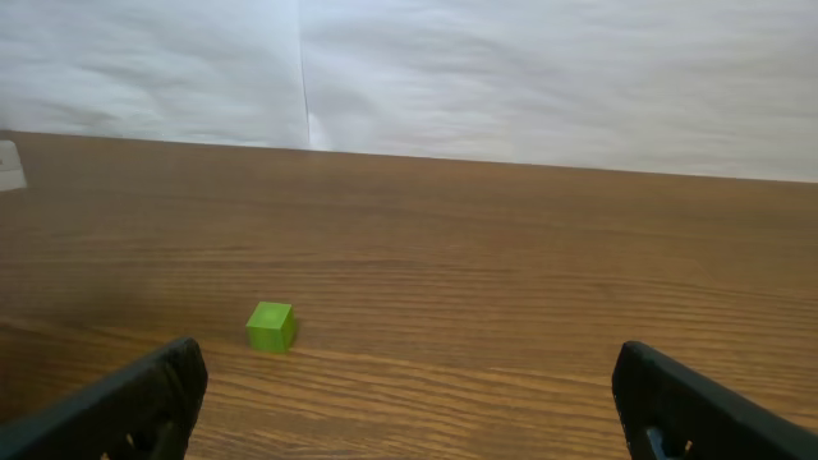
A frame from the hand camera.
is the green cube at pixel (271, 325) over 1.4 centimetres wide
yes
